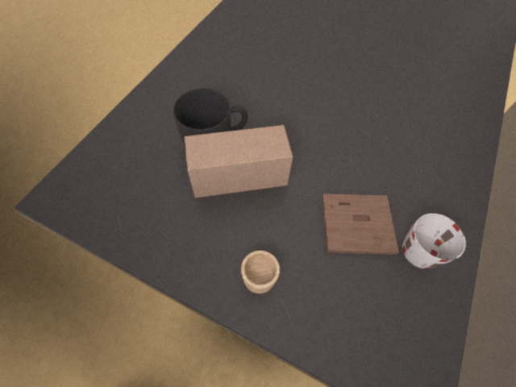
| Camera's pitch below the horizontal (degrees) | 60 degrees |
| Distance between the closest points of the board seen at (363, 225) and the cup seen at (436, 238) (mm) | 9 mm |
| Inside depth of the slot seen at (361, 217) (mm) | 7 mm |
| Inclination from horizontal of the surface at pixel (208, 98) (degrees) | 89 degrees |
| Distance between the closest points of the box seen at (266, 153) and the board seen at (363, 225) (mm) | 58 mm |
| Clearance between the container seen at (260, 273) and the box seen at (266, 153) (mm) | 115 mm |
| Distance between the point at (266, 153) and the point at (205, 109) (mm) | 165 mm |
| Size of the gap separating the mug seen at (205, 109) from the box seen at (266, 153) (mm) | 6 mm |
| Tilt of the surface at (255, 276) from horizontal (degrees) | 0 degrees |
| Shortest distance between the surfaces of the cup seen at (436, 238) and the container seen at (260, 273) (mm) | 184 mm |
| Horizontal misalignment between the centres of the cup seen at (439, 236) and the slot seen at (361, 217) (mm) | 96 mm |
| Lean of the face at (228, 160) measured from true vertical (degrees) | 89 degrees |
